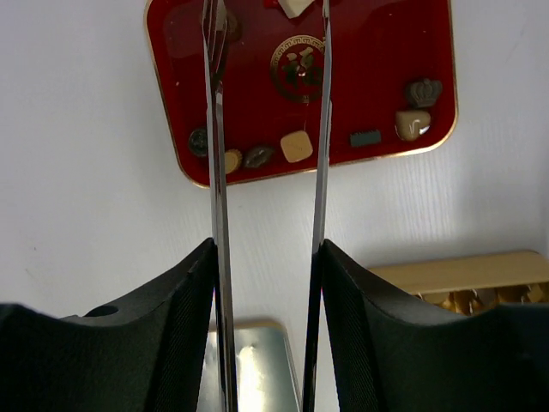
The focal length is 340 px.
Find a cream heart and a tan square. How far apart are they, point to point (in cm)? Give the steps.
Cream heart: at (413, 120), depth ≈ 28.2 cm
Tan square: at (296, 145), depth ≈ 29.2 cm
Offset in the image plane ≈ 10.0 cm
Depth offset = 29.2 - 28.2 = 1.0 cm
Total distance = √(offset in the image plane² + depth offset²) = √(10.0² + 1.0²) = 10.0 cm
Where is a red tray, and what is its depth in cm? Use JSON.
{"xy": [389, 43], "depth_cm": 27.9}
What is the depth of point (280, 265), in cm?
33.2
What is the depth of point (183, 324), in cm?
8.6
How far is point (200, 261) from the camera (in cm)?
11.5
